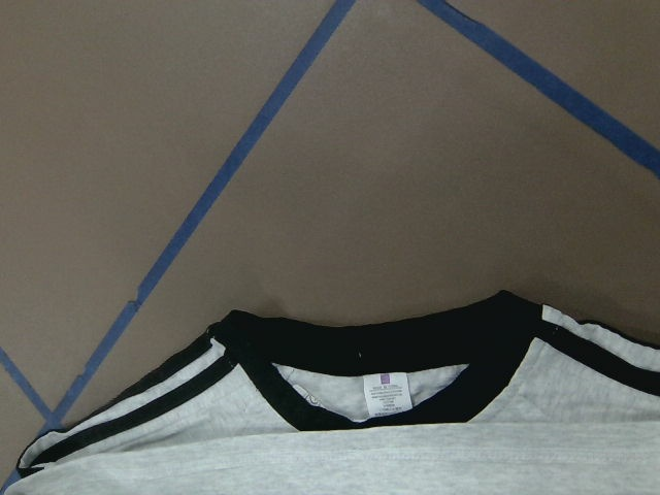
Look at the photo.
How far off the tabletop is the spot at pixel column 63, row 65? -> 0.0 inches.
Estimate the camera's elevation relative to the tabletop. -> 10.3 inches.
